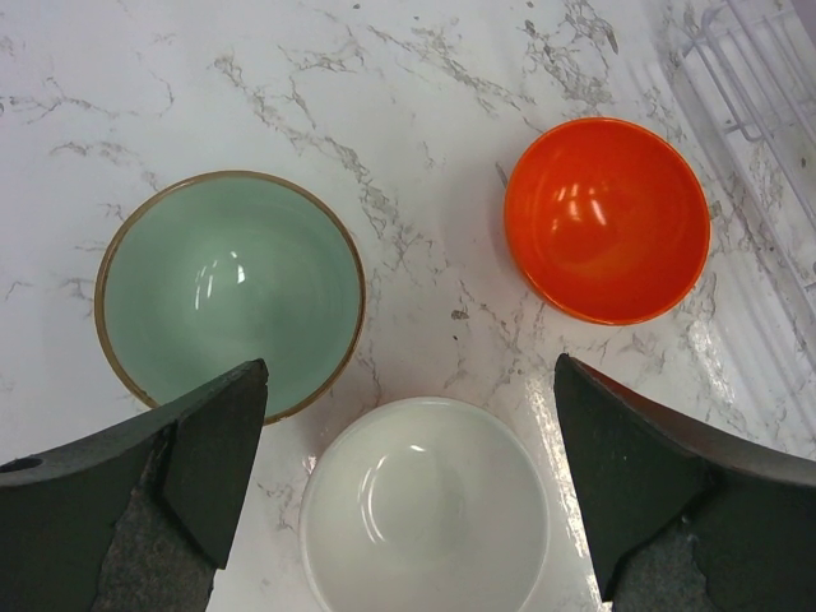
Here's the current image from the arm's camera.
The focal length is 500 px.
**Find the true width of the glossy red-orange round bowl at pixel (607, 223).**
approximately 11.2 cm

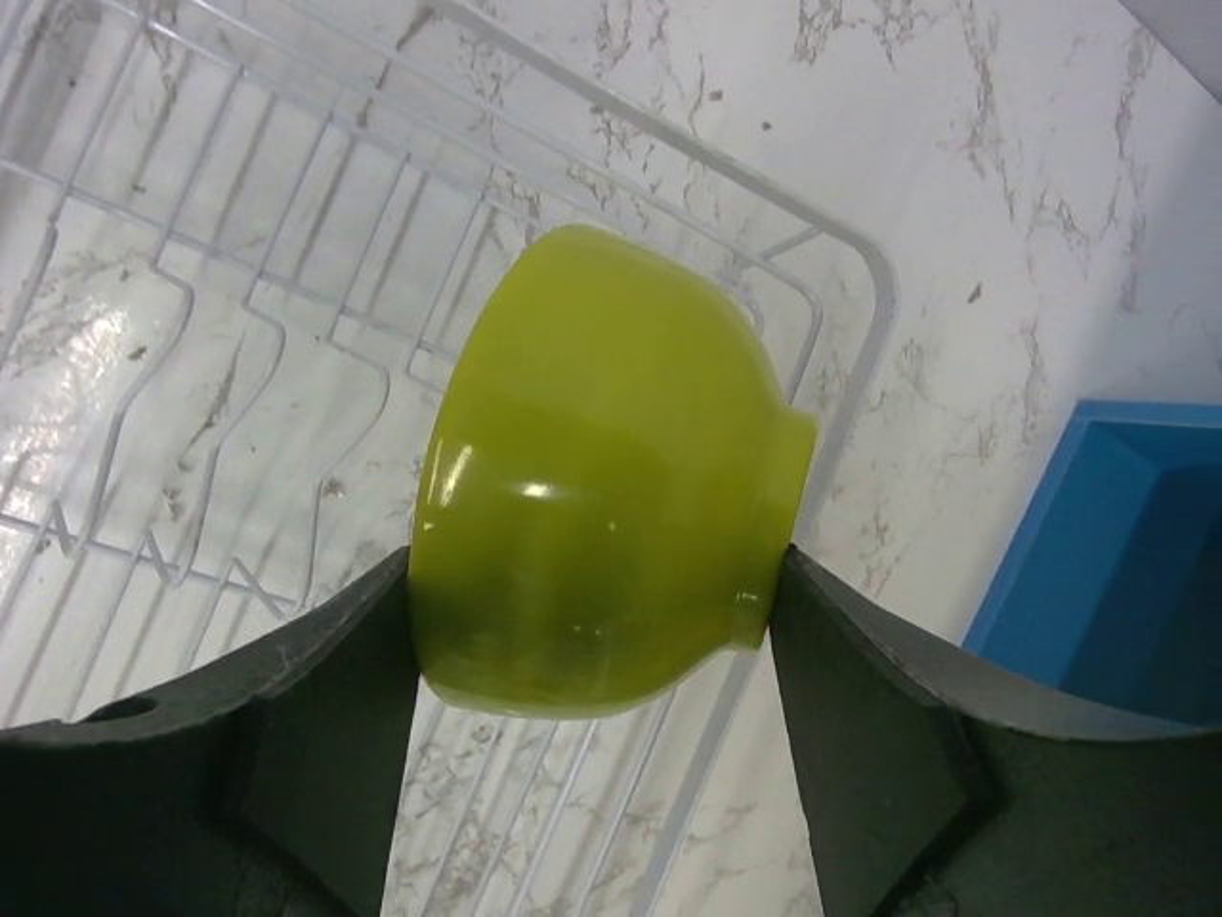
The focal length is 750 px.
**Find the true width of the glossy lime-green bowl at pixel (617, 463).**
approximately 6.4 cm

